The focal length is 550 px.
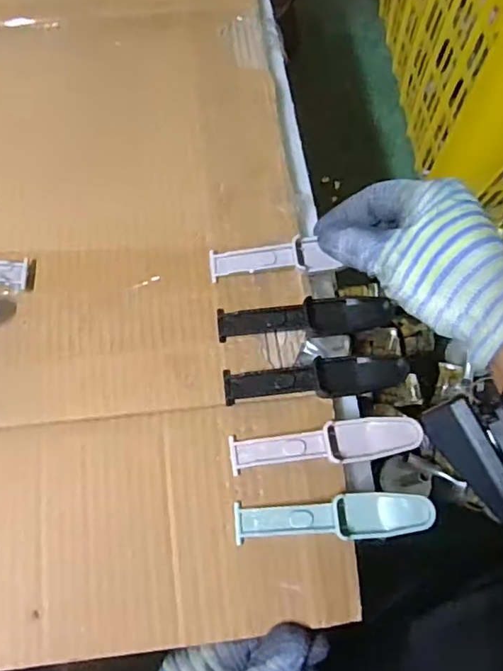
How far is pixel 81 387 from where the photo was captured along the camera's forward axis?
316 millimetres

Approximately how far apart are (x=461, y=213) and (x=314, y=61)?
0.766 meters

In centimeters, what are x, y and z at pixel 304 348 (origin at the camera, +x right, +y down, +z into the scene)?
(3.2, 0.8, 33.9)

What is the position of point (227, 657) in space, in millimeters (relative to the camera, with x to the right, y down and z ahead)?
(-13, 162, 278)

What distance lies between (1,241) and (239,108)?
190 millimetres

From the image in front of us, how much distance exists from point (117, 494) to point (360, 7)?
39.96 inches

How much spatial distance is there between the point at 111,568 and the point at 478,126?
2.157 feet

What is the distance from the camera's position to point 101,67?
1.326 feet

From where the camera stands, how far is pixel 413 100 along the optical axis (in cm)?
86.0

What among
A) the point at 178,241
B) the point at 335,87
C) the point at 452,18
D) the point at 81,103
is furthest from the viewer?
the point at 335,87

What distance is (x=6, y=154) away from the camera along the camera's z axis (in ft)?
1.218

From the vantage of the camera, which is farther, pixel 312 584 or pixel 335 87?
pixel 335 87

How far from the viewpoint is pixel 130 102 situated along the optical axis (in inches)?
15.51

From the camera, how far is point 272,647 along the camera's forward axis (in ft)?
0.913

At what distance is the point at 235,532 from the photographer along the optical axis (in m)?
0.293

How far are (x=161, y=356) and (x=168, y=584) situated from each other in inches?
4.89

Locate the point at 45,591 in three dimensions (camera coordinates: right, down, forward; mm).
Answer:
(-106, 132, 278)

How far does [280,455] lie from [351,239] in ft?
0.428

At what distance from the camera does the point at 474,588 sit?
338 millimetres

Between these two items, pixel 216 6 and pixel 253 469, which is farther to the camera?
pixel 216 6

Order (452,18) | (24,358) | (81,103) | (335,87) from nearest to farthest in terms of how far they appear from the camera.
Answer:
(24,358) → (81,103) → (452,18) → (335,87)

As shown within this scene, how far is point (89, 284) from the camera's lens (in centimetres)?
33.8

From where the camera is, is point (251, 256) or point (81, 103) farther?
point (81, 103)
